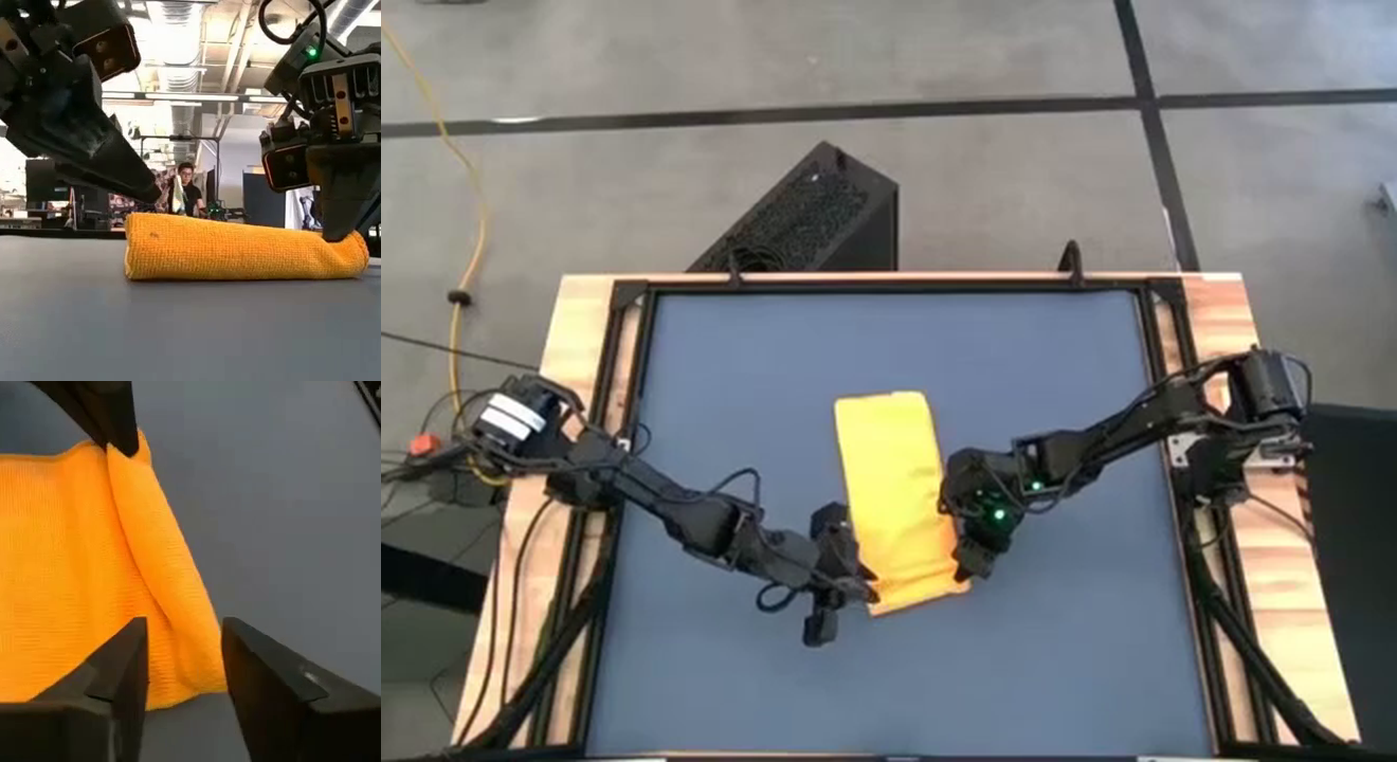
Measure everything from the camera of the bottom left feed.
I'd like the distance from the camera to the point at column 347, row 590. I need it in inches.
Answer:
8.7 inches
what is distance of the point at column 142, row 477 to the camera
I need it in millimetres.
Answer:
177 millimetres
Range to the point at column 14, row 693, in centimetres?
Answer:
13.4 centimetres
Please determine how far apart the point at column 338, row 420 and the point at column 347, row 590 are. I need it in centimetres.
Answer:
17.9 centimetres
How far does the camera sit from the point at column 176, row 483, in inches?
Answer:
8.7 inches
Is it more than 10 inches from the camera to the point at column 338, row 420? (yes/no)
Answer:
yes
